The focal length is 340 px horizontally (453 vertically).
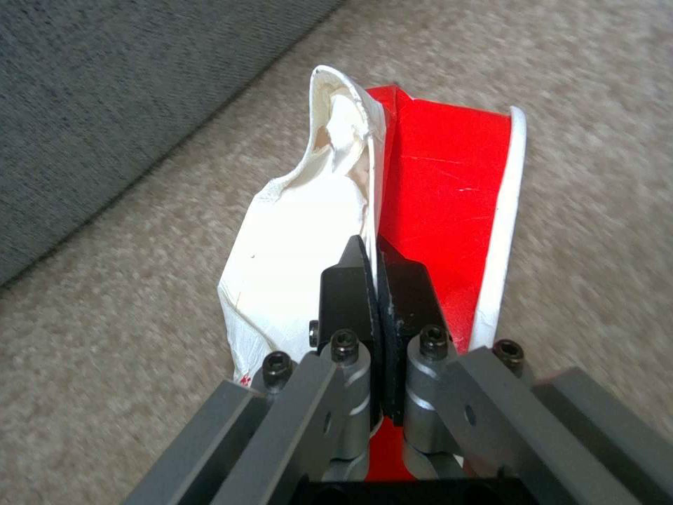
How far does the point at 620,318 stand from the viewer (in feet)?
0.437

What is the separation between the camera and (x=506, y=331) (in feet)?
0.453

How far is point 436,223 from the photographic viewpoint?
0.508 feet

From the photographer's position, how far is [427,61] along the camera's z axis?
0.188 metres

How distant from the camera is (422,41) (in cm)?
19.3

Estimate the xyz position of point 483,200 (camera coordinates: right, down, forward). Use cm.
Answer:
(6.5, -1.7, 15.3)

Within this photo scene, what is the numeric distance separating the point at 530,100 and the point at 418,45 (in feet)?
0.207

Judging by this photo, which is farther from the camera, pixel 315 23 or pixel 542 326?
pixel 315 23

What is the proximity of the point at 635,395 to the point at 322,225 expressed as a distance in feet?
0.423

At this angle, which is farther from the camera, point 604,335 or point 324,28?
point 324,28

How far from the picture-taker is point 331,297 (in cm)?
11.1

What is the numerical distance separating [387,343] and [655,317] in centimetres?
11.1

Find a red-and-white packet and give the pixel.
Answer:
(435, 190)

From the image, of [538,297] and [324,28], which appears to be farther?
[324,28]

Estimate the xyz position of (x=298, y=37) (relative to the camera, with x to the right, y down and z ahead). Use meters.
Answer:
(-0.024, -0.099, 0.212)

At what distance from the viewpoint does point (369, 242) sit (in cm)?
13.6

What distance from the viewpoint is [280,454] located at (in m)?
0.062
